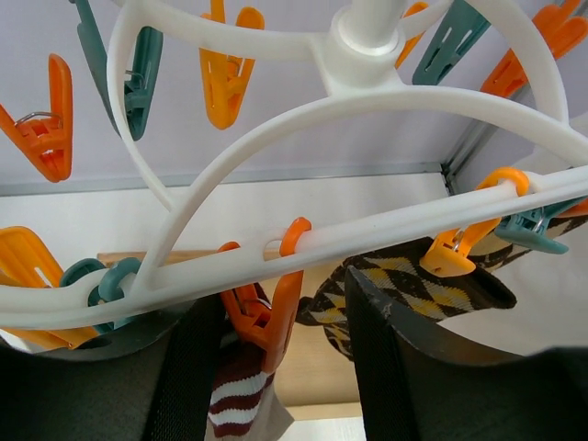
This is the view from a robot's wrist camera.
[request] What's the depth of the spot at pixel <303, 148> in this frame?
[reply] 64.4 centimetres
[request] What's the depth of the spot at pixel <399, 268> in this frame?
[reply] 18.6 centimetres
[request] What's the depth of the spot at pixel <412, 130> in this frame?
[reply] 63.0 centimetres
